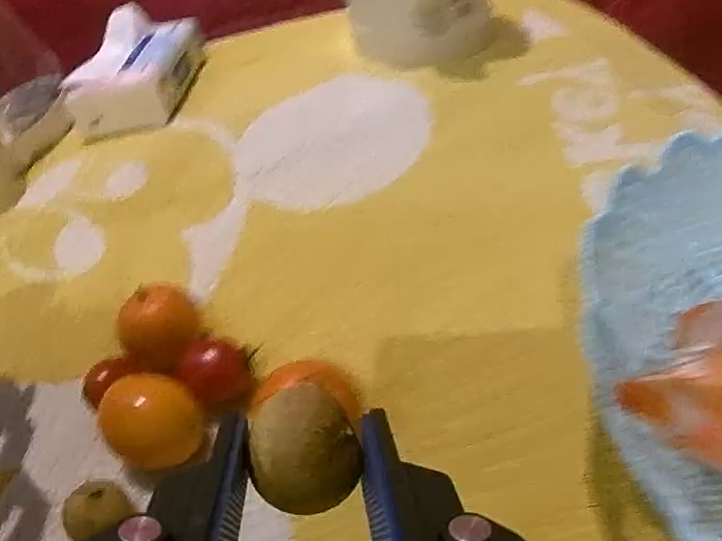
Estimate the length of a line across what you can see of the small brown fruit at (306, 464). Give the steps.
Real size: about 2.9 cm
Opposite edges: (277, 392), (325, 510)
Apparent size = sqrt((325 - 277)^2 + (510 - 392)^2) = 127 px
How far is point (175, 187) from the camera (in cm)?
35.9
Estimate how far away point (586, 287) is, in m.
0.159
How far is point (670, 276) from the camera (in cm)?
19.0
